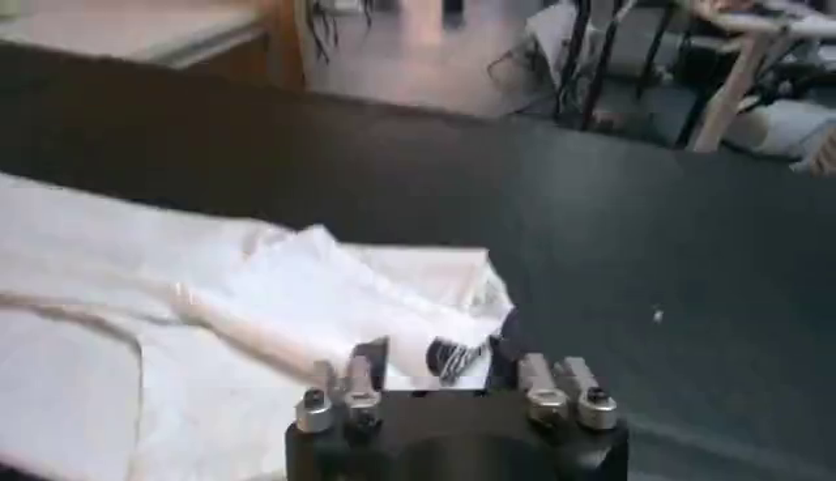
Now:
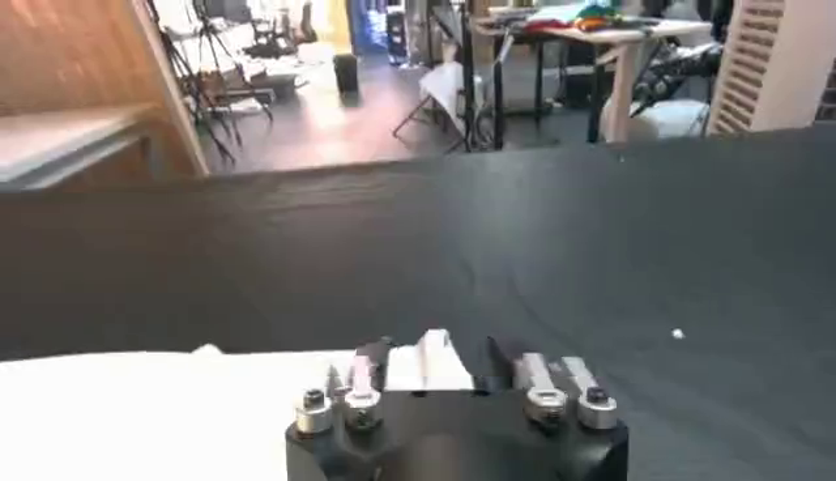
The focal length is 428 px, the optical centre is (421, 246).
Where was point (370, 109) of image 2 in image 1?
[470, 35]
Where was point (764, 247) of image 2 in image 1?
[758, 277]
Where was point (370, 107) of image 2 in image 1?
[470, 33]
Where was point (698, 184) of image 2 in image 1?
[735, 211]
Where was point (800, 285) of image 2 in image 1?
[765, 311]
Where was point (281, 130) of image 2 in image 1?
[377, 39]
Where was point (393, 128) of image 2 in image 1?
[489, 63]
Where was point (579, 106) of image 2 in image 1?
[691, 83]
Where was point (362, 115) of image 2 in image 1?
[461, 40]
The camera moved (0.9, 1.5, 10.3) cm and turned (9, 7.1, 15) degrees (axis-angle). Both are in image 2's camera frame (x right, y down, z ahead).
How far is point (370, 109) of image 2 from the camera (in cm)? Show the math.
Match in image 1: (470, 35)
Lens distortion: small
Corrected for the turn = (470, 35) rotated by (-9, -7.1, -15) degrees = (372, 114)
Parallax in y = 114 - 109 = 5 px, too small to triangulate
Depth by eye ≈ 423.7 cm
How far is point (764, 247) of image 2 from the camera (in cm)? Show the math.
Match in image 1: (758, 277)
Lens distortion: small
Corrected for the turn = (758, 277) rotated by (-9, -7.1, -15) degrees = (687, 264)
Parallax in x = 687 - 764 = -77 px
Pixels from centre = 687 - 421 = 266 px
Depth = (focal length × move right - pixels from centre × move ahead) / parallax = (428 × 0.9 - 266 × 10.3) / (-77) = (385.2 - 2739.8) / (-77) = -2354.6 / (-77) = 30.6 cm
